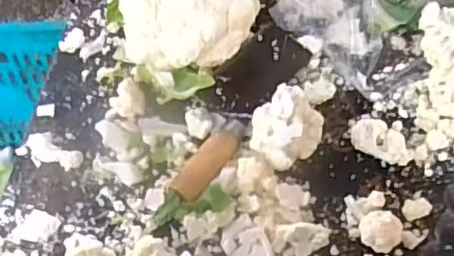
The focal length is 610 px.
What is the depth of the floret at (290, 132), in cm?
57.6
